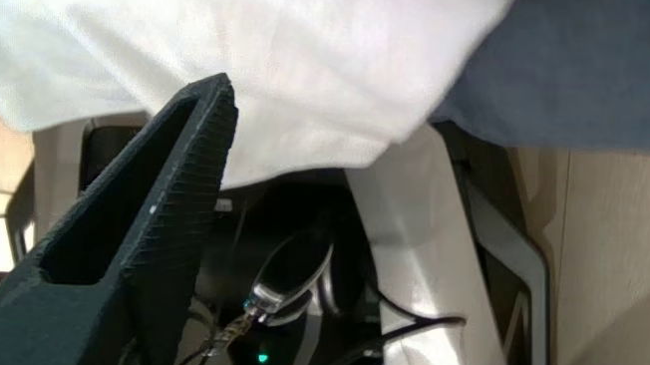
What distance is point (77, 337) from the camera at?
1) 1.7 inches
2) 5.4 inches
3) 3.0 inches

3

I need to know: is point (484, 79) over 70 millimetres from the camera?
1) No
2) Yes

2

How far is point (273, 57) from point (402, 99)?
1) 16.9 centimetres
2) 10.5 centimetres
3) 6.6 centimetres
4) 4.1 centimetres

4

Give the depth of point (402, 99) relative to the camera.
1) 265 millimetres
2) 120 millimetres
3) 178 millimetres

3

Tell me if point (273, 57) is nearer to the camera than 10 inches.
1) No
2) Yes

2

